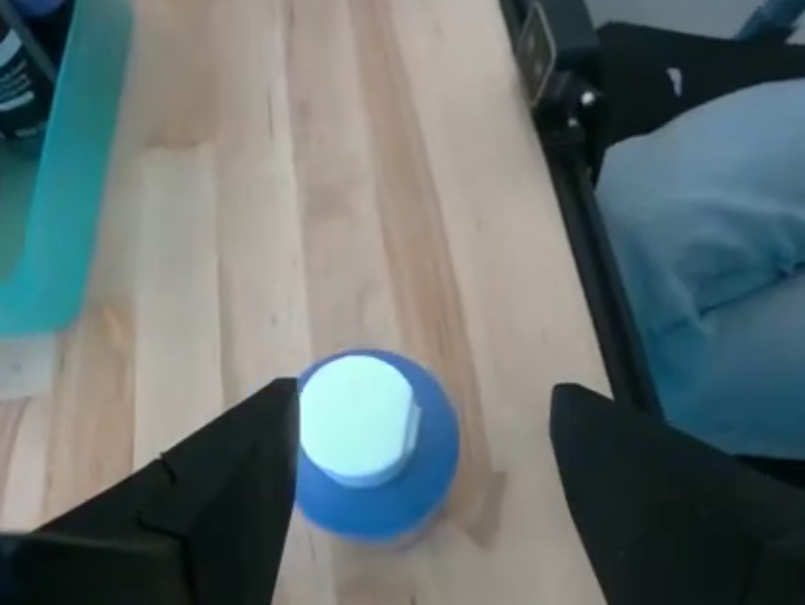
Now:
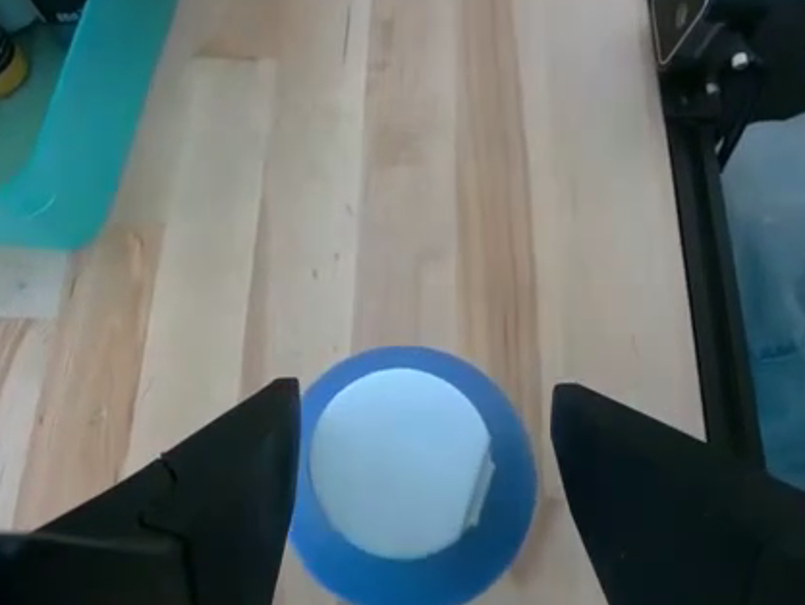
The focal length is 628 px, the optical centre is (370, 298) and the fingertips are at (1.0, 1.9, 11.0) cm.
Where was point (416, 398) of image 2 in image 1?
[364, 375]
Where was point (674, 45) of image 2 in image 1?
[538, 90]
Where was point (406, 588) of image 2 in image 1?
[373, 511]
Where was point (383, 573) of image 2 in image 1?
[360, 499]
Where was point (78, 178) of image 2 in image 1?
[59, 268]
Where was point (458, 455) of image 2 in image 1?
[396, 405]
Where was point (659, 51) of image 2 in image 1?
[528, 95]
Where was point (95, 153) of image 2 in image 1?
[70, 244]
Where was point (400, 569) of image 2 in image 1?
[368, 495]
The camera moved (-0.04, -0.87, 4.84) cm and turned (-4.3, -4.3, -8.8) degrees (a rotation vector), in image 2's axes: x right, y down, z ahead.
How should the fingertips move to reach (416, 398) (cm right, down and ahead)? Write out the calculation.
In image 1: (364, 375)
Lens distortion: small
Corrected for the turn = (364, 375) rotated by (4.3, 4.3, 8.8) degrees = (403, 330)
Parallax in y = 330 - 398 = -68 px
Pixels from centre = 330 - 298 = 32 px
Depth = (focal length × move down - pixels from centre × move ahead) / parallax = (628 × (-0.87) - 32 × 4.84) / (-68) = (-546.36 - 154.88) / (-68) = -701.24 / (-68) = 10.3 cm
Right of the camera = (x - centre x) × depth / focal length = (416 - 370) × 10.3 / 628 = 0.8 cm
Down from the camera = (y - centre y) × depth / focal length = (398 - 298) × 10.3 / 628 = 1.6 cm
From the fingertips = (right, down, depth) - fingertips = (0.8, 1.6, 10.3) - (1.0, 1.9, 11.0) = (-0.2, -0.3, -0.7) cm
Between the fingers? yes
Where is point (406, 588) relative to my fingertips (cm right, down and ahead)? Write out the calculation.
In image 1: (373, 511)
Lens distortion: small
Corrected for the turn = (373, 511) rotated by (4.3, 4.3, 8.8) degrees = (391, 462)
Parallax in y = 462 - 588 = -126 px
Pixels from centre = 462 - 298 = 164 px
Depth = (focal length × move down - pixels from centre × move ahead) / parallax = (628 × (-0.87) - 164 × 4.84) / (-126) = (-546.36 - 793.76) / (-126) = -1340.12 / (-126) = 10.6 cm
Right of the camera = (x - centre x) × depth / focal length = (406 - 370) × 10.6 / 628 = 0.6 cm
Down from the camera = (y - centre y) × depth / focal length = (588 - 298) × 10.6 / 628 = 4.9 cm
From the fingertips = (right, down, depth) - fingertips = (0.6, 4.9, 10.6) - (1.0, 1.9, 11.0) = (-0.4, 3.0, -0.4) cm
Between the fingers? no
